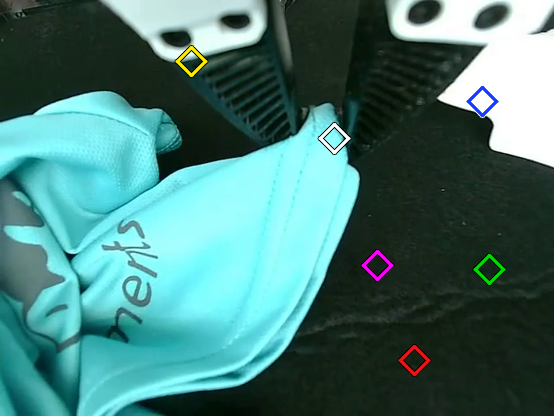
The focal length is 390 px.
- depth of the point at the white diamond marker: 12.1 centimetres.
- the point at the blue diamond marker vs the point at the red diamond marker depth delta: 4.3 centimetres.
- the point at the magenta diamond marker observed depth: 16.9 centimetres.
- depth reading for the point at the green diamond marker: 16.7 centimetres.
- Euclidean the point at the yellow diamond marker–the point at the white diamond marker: 5.1 centimetres.
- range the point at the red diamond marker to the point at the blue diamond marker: 12.9 centimetres.
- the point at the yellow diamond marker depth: 8.5 centimetres.
